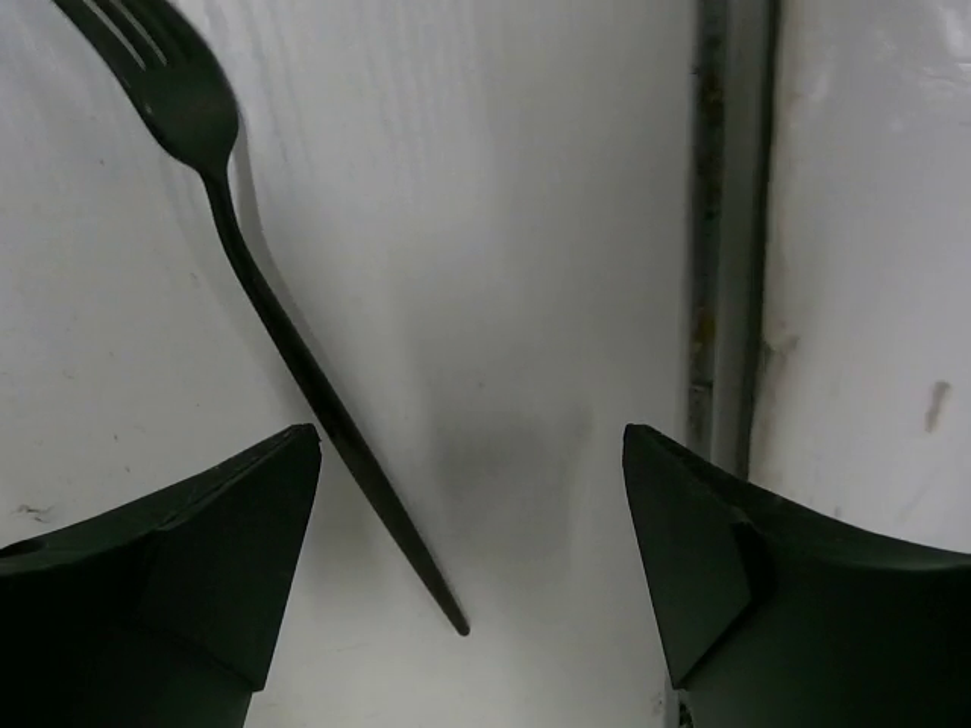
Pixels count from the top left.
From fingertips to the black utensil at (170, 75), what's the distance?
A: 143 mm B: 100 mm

B

